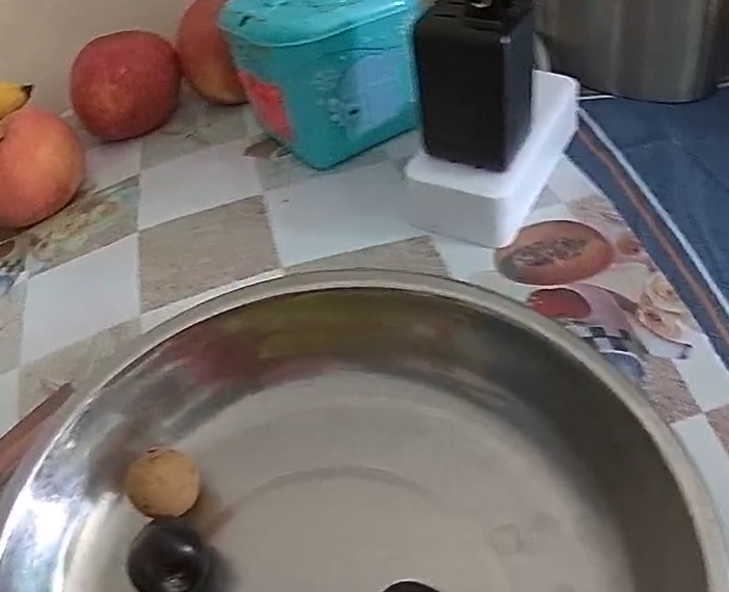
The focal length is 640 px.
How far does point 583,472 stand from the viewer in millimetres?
189

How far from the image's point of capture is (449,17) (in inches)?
9.05

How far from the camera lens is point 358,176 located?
0.321 metres

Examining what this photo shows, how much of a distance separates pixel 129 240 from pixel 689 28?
0.334 m

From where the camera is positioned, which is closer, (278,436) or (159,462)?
(159,462)

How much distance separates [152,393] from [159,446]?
0.020 metres

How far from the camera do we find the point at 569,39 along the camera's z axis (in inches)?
13.90

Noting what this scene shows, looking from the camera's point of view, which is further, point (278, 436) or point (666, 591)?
point (278, 436)

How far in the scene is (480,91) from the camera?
0.233 metres

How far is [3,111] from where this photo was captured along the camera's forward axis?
363mm

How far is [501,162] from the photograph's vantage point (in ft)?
0.843

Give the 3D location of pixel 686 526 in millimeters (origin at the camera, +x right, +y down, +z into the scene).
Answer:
(90, 59, 151)

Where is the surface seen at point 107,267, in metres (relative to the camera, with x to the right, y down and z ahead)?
(-0.128, -0.020, 0.304)

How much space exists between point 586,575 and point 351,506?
0.264 ft

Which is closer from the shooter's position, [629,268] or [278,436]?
[278,436]

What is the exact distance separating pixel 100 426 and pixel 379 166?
0.188m

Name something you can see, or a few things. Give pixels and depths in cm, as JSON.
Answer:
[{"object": "small brown fruit", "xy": [163, 483], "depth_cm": 19.6}, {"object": "steel bowl", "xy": [644, 429], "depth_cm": 17.1}, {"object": "black adapter", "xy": [475, 76], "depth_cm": 22.9}]

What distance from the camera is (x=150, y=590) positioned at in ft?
0.577
